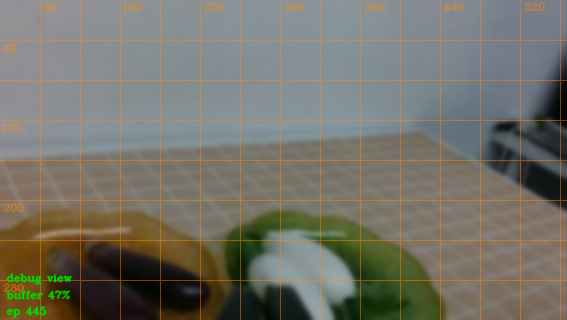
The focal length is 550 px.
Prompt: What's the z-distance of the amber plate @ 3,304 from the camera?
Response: 19.1 inches

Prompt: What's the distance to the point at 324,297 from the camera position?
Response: 22.0 inches

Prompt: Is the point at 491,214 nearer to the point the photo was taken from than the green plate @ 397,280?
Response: no

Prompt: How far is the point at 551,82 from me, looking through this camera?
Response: 55.6 inches

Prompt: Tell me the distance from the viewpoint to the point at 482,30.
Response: 46.0 inches

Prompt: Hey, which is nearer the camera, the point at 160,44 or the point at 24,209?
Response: the point at 24,209

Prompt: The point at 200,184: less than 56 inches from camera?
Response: yes

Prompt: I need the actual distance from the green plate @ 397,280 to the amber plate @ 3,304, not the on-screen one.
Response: 16.7 inches

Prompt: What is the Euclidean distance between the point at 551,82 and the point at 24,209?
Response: 49.5 inches

